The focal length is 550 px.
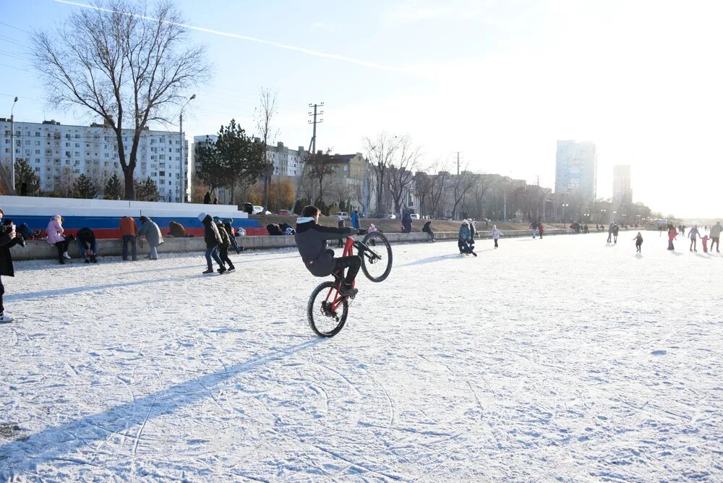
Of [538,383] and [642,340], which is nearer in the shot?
[538,383]

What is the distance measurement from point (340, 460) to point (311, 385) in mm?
1539

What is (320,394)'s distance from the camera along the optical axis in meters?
4.62

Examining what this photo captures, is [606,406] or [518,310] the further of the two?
[518,310]

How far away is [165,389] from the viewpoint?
4.73 meters

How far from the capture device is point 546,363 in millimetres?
5633

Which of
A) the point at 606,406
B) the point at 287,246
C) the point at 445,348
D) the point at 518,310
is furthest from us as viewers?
the point at 287,246

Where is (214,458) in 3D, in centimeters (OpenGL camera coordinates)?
(-91, -135, -341)

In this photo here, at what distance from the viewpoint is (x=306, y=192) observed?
261 ft

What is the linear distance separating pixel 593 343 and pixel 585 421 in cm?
273

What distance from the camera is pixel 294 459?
3.38m

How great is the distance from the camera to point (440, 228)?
49969 mm

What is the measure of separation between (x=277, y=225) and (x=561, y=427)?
2350cm

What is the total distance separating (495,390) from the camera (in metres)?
4.75

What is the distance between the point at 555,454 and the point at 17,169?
217 ft

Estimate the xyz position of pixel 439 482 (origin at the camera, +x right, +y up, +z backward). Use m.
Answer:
(0.44, -1.37, -3.12)

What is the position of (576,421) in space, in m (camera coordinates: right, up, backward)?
(1.58, -1.32, -4.03)

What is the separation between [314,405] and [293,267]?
11.5 meters

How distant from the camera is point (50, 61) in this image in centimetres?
2839

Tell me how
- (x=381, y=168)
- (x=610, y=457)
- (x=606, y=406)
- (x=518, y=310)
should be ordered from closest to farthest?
(x=610, y=457) → (x=606, y=406) → (x=518, y=310) → (x=381, y=168)

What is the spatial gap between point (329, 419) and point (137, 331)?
3.97 meters

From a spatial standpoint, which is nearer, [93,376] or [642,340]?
[93,376]

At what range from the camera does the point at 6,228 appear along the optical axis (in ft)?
23.6
